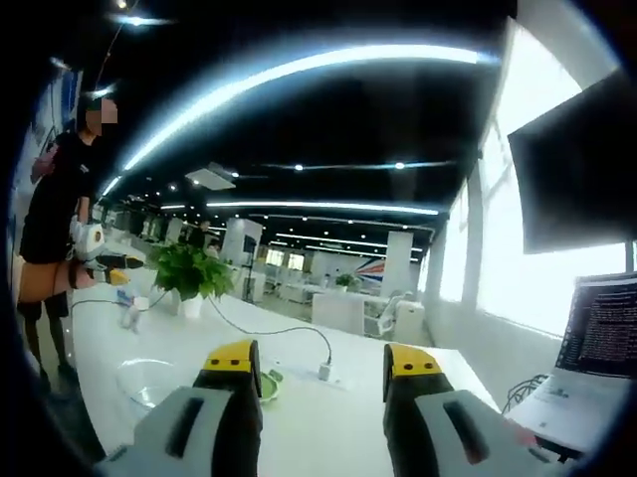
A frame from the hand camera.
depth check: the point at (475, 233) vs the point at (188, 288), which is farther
point at (475, 233)

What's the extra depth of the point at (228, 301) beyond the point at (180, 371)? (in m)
0.91

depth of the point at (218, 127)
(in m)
2.47

